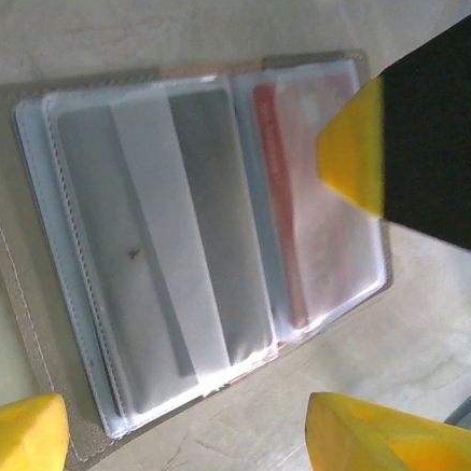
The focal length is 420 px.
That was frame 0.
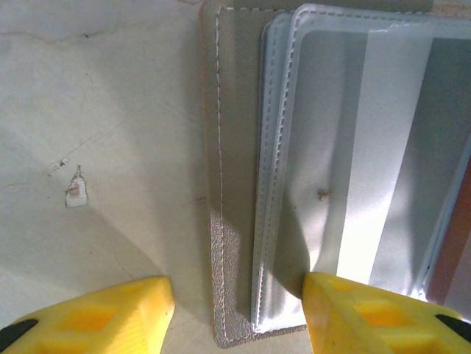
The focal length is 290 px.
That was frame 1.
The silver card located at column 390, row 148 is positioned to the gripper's right.
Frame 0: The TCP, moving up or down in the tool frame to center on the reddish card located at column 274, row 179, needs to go 3.3 centimeters up.
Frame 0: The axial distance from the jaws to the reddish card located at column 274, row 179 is 7.2 centimeters.
